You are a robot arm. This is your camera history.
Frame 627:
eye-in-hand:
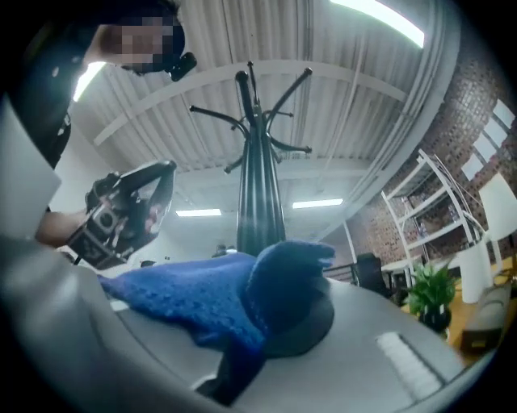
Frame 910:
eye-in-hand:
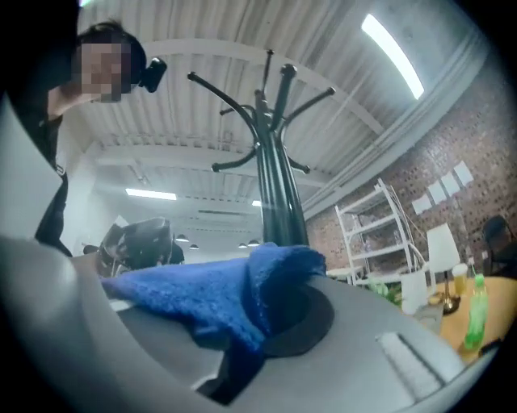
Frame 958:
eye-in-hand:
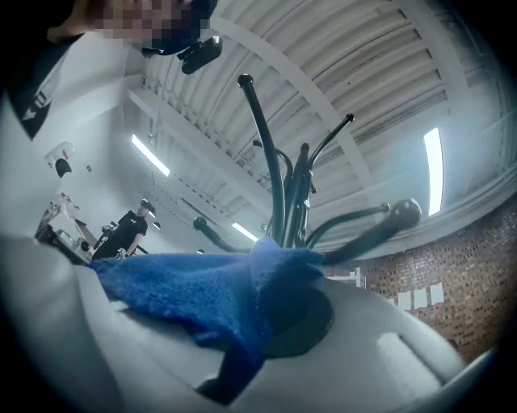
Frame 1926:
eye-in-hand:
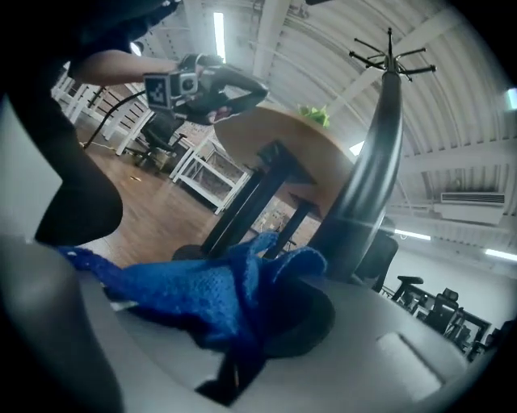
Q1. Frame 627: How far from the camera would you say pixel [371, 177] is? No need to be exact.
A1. 7 ft.

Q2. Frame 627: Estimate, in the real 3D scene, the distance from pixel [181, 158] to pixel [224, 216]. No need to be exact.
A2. 8 ft.

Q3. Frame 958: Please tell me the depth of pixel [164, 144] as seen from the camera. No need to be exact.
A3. 7 ft.

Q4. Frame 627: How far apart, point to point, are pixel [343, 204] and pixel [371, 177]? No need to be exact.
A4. 5 ft.

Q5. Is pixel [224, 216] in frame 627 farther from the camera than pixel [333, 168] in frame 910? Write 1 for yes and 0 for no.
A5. 1

